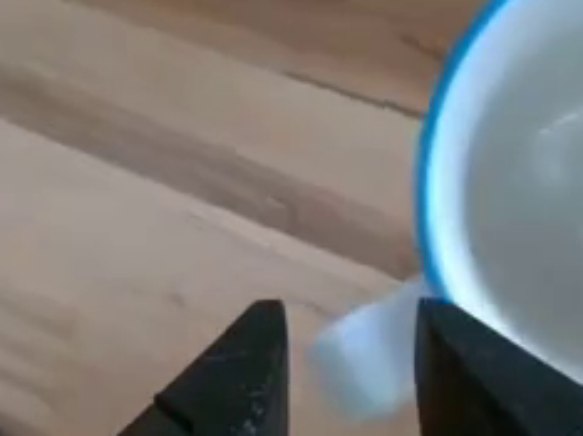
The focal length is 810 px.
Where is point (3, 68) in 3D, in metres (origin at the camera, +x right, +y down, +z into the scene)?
(-0.095, -0.050, 0.265)

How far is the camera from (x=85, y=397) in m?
0.255

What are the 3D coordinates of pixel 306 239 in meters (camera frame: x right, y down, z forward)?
(0.004, 0.006, 0.238)

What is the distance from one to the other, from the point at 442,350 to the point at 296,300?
14.9 centimetres

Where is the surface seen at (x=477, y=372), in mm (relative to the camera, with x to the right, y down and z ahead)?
(19, 16, 83)

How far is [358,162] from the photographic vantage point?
23.5 centimetres

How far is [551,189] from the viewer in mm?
213

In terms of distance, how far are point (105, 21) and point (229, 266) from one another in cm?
8.9

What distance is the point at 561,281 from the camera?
0.212 meters

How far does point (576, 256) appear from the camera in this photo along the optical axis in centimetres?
21.2

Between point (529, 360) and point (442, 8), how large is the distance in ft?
0.535

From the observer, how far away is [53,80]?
0.260 meters

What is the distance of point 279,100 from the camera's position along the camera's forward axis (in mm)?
241

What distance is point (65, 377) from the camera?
25.7 centimetres

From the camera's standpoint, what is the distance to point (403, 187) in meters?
0.232

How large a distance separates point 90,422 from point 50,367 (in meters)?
0.022
